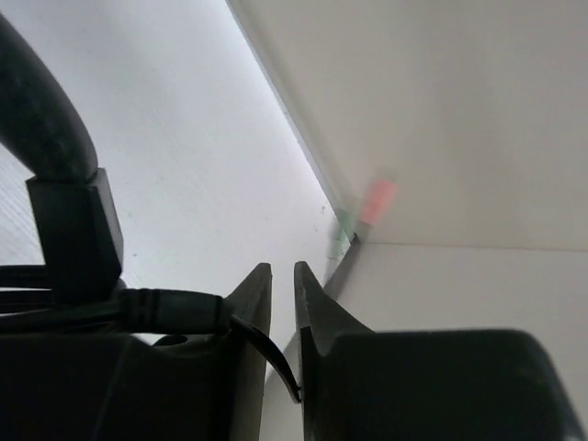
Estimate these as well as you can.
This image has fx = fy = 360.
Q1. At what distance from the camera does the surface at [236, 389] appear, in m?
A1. around 0.071 m

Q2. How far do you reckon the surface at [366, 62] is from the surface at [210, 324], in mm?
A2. around 483 mm

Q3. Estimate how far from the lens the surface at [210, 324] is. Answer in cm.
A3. around 8.0 cm

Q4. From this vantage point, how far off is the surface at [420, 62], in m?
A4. around 0.447 m

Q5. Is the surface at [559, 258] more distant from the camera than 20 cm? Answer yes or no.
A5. yes

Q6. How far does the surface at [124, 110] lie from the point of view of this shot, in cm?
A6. around 40.7 cm

